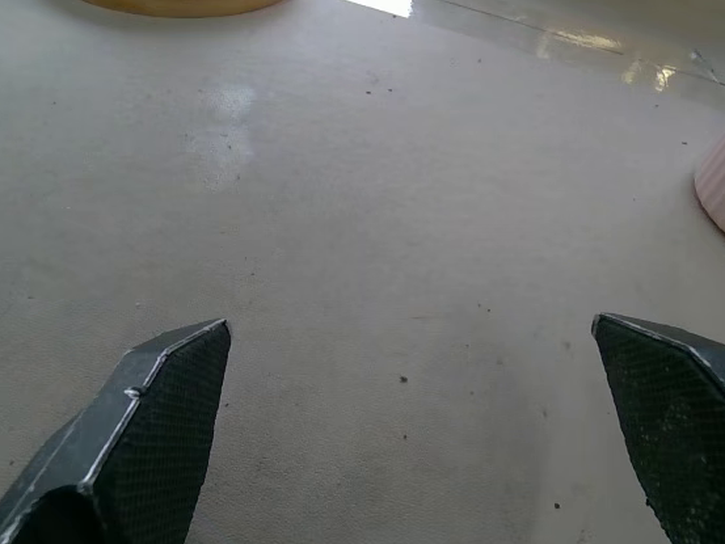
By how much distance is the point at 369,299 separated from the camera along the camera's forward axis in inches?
5.25

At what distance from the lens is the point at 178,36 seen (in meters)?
0.211

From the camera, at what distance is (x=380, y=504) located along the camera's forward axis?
0.330 feet

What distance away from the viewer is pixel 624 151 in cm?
20.2

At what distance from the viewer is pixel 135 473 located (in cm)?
6.3

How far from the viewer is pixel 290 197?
15.6cm

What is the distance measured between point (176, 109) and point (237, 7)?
8.3cm

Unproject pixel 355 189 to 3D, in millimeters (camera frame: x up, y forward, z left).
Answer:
(26, 162, 2)

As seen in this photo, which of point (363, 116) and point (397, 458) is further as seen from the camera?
point (363, 116)

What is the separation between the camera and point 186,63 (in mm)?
197

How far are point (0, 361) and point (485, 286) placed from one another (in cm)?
11.7

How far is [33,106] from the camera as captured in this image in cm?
16.7

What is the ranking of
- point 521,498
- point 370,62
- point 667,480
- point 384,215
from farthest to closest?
point 370,62 > point 384,215 > point 521,498 > point 667,480

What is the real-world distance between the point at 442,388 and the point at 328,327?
31 millimetres

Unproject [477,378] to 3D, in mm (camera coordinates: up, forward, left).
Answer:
(-25, 122, -27)

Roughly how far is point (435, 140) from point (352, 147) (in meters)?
0.032

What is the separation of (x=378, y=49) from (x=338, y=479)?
0.188 metres

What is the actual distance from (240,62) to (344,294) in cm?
12.0

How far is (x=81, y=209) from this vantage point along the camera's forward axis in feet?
0.460

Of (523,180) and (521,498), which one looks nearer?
(521,498)

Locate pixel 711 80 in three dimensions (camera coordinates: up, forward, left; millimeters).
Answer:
(98, 264, -179)

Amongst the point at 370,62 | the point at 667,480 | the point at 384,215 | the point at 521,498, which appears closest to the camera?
the point at 667,480

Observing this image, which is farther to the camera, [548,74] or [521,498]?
[548,74]
